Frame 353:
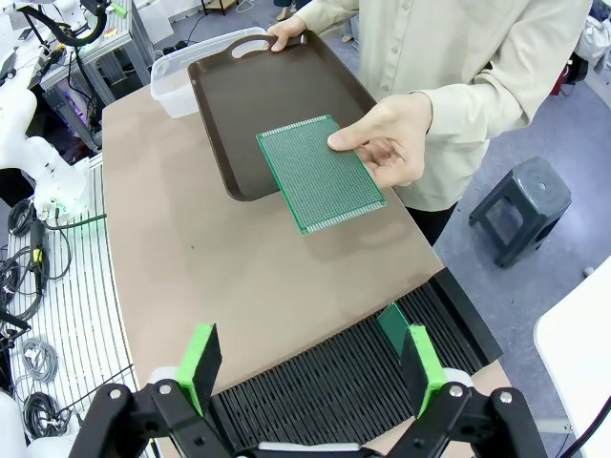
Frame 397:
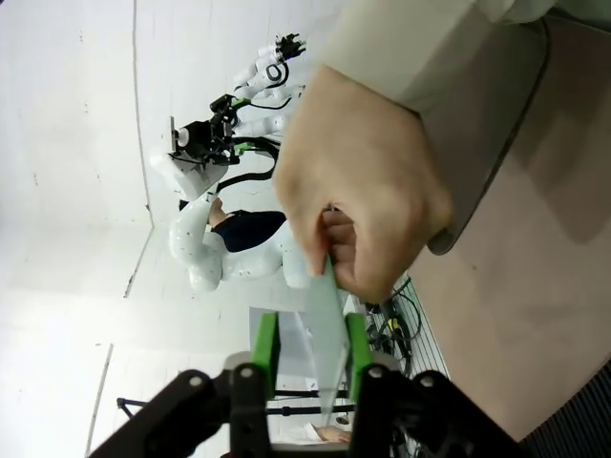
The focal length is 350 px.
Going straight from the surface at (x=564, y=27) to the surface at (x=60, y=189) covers 4298mm.
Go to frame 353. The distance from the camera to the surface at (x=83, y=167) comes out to 957mm.
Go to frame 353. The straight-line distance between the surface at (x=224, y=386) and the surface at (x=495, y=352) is 455mm.
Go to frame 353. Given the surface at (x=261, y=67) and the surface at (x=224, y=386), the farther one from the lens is the surface at (x=261, y=67).
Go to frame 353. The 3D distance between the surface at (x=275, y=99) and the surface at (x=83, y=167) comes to 780mm.
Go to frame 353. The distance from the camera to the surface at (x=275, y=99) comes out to 589mm.
